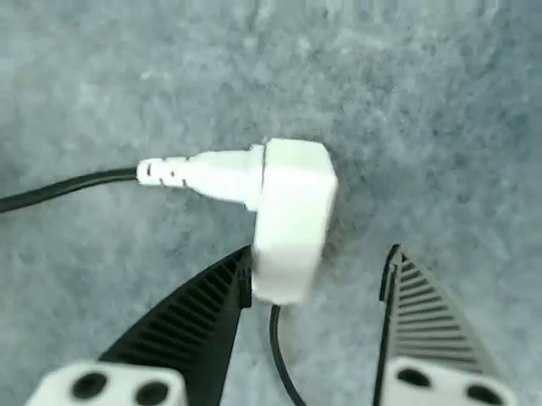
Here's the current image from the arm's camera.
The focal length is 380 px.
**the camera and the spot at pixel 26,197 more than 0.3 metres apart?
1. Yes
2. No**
2

